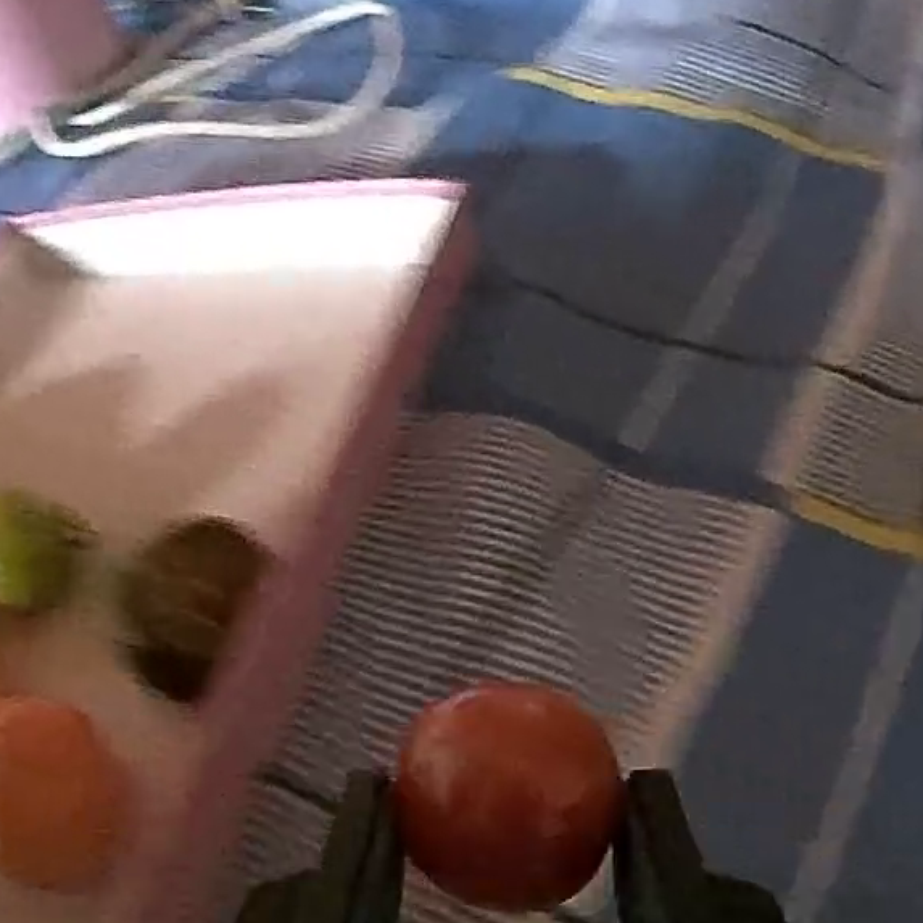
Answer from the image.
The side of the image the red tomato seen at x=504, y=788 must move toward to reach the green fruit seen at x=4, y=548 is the left.
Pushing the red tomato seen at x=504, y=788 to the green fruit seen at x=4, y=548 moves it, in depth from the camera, farther
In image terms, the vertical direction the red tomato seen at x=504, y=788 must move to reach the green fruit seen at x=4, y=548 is up.
